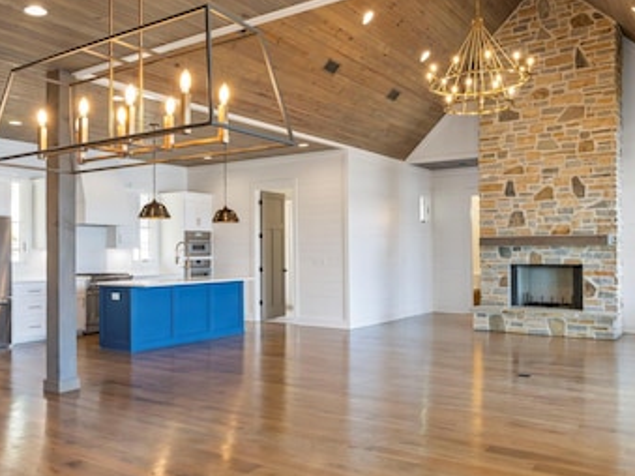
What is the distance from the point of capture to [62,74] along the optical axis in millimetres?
5213

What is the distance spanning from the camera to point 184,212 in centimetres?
1060

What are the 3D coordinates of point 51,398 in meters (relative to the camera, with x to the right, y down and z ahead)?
(-2.26, 1.36, 5.07)

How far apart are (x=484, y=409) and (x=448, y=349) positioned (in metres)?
3.06

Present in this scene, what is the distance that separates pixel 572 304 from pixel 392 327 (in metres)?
2.59

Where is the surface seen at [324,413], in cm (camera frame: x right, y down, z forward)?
(4, 135, 490)

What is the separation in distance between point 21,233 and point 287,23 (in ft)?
15.8

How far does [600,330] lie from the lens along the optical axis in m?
9.25

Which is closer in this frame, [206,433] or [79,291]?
[206,433]

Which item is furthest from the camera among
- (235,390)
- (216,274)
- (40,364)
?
(216,274)

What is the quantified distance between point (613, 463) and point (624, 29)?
7261 millimetres

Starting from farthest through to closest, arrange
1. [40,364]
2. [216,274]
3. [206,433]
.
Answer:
[216,274]
[40,364]
[206,433]

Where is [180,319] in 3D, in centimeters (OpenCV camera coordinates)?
(-184, 110, 829)

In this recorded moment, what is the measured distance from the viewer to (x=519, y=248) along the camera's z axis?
32.5 ft

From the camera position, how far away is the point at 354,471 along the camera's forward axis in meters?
3.63

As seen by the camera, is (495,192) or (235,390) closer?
(235,390)

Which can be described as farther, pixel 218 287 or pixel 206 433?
pixel 218 287

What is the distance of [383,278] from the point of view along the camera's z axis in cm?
1128

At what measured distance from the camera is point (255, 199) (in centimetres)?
1105

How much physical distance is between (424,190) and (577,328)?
432 cm

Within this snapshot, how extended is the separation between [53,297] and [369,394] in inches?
113

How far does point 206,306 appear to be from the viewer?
28.8 feet

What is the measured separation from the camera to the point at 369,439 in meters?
4.25
